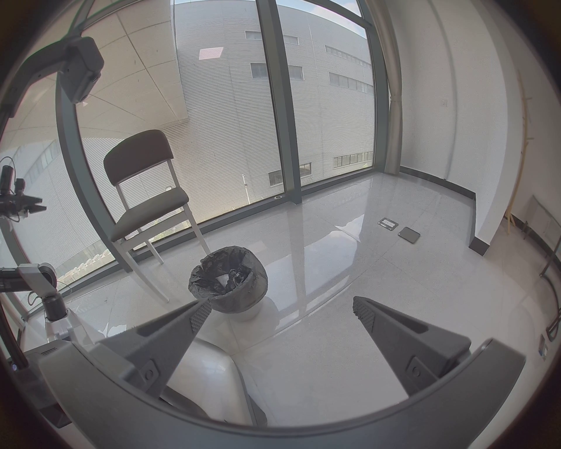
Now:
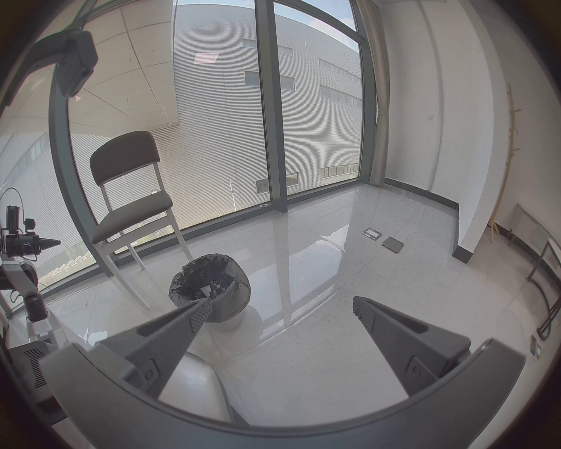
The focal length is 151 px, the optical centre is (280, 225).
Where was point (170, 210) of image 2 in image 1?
[186, 206]
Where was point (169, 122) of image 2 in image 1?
[179, 119]
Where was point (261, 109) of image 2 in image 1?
[271, 100]
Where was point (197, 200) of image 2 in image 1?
[211, 195]
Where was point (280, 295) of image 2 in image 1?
[296, 286]
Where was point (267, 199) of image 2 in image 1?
[281, 191]
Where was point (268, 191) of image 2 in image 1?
[281, 183]
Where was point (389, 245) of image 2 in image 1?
[405, 236]
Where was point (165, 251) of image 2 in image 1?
[182, 245]
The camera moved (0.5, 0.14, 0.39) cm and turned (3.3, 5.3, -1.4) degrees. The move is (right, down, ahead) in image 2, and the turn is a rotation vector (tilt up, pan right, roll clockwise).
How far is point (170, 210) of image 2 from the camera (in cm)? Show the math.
In image 1: (186, 206)
Lens distortion: too large to triangulate
Depth ≈ 53.6 cm
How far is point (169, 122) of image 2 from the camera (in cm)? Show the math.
In image 1: (179, 119)
Lens distortion: too large to triangulate
Depth ≈ 71.8 cm
